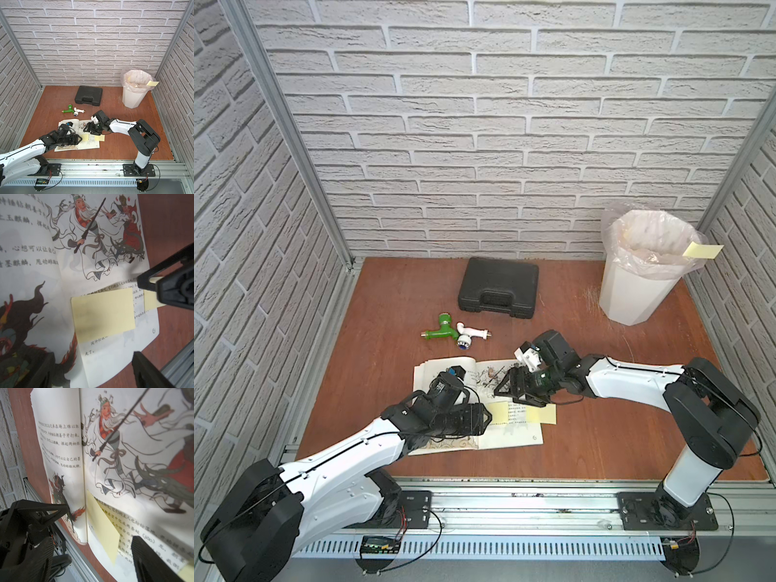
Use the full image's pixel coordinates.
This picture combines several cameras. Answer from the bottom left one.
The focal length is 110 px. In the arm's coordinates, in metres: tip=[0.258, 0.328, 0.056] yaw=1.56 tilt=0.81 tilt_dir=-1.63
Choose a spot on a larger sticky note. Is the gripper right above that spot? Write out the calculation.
Larger sticky note: pixel (102, 533)
Going straight down, the gripper lands at: (124, 517)
Gap right in the picture ≈ -0.029 m
Gap up in the picture ≈ -0.046 m
Picture right, in the arm's axes = (cos(yaw), sin(yaw)) = (cos(1.56), sin(1.56)) = (0.011, 1.000)
Picture up, in the arm's axes = (-sin(yaw), cos(yaw)) = (-1.000, 0.011)
Move = gap right · picture right + gap up · picture up = -0.029 · (0.011, 1.000) + (-0.046) · (-1.000, 0.011) = (0.046, -0.030) m
Goal = tip + move = (0.258, 0.328) + (0.046, -0.030) = (0.304, 0.298) m
Length of the move = √(0.046² + (-0.030)²) = 0.055 m
Lined up (within 0.02 m)? 0.055 ≥ 0.02, so no
